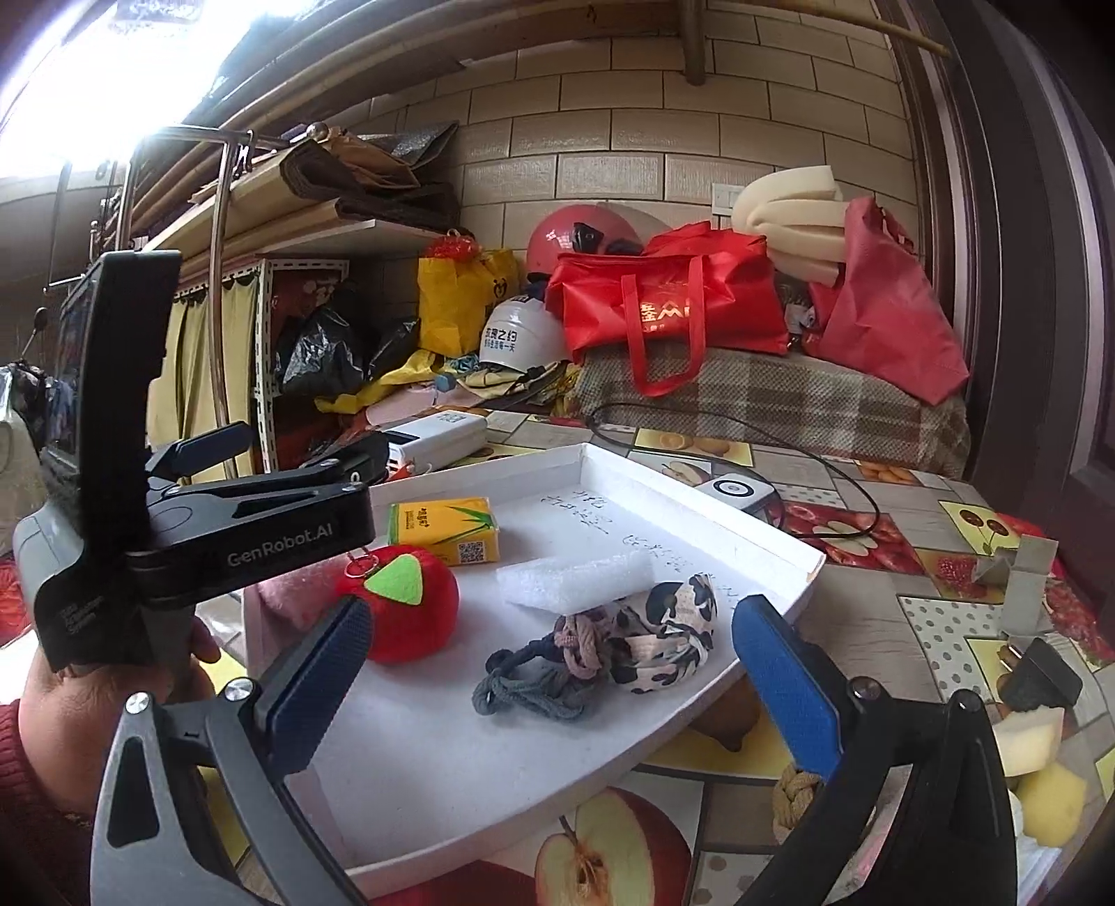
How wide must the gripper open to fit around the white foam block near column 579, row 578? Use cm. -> 2.4 centimeters
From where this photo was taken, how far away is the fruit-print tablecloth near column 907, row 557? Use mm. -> 291 millimeters
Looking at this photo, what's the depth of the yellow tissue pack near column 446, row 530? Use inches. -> 10.7 inches
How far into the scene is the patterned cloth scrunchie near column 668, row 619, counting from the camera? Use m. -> 0.188 meters
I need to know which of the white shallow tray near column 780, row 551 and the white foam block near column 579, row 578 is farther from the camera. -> The white shallow tray
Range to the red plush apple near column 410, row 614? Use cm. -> 18.4 centimeters
